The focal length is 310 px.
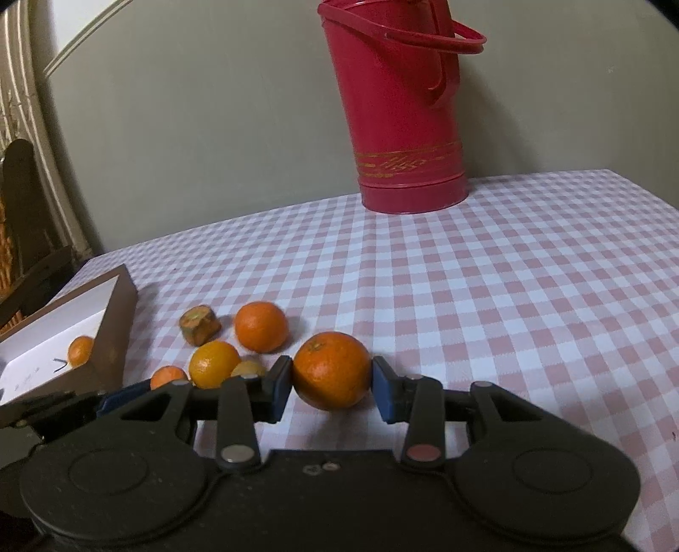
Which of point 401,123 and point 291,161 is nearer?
point 401,123

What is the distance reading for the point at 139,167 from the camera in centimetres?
53.4

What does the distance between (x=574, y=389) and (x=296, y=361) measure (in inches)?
5.90

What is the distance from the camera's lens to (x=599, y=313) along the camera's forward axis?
163 millimetres

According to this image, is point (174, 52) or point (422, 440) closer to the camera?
point (422, 440)

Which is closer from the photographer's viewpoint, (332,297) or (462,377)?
(462,377)

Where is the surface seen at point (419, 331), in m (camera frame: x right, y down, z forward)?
(0.057, 0.029, 0.203)

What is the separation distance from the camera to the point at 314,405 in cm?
13.0

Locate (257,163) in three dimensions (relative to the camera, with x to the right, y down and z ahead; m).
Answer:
(-0.129, -0.214, 0.510)

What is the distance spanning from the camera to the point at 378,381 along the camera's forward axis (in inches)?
4.65

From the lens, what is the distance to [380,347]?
199 mm

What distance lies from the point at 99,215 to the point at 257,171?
1.480ft

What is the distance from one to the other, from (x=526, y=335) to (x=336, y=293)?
152mm

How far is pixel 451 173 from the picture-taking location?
349 millimetres

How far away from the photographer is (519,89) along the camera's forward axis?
36.3 cm

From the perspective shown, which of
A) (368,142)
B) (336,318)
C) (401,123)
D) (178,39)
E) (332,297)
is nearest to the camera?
(336,318)

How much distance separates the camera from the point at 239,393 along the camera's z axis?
0.279 ft

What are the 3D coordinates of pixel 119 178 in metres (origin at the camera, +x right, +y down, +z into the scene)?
(-0.470, -0.239, 0.554)

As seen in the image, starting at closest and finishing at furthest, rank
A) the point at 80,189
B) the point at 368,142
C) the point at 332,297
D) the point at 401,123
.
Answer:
the point at 332,297
the point at 401,123
the point at 368,142
the point at 80,189

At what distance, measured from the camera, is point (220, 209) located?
56.6 cm

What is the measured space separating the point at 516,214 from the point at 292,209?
1.065 ft

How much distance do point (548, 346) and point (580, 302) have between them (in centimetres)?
5.6

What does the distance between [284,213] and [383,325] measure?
32.0cm
